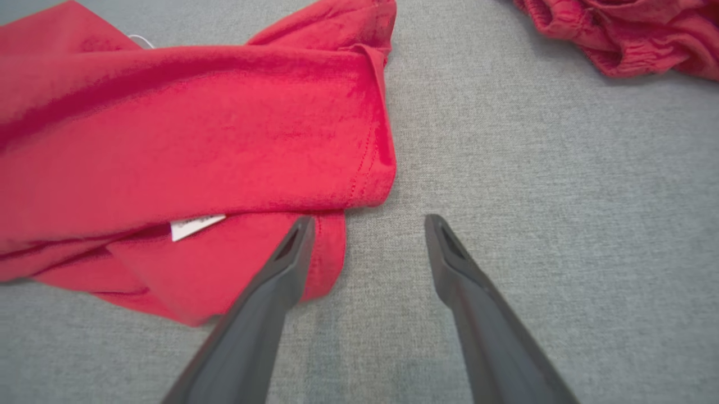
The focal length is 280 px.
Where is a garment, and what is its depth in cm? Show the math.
Location: (197, 139)
Opposite edges: (198, 46), (198, 325)
Size in the image = 325 − 46 = 279 px
Actual size ≈ 13.1 cm
Distance from the camera = focal length × actual size / size in the image = 280 × 13.1 / 279 = 13.1 cm
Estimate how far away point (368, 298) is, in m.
0.128
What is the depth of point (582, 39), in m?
0.160
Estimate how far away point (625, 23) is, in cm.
14.5
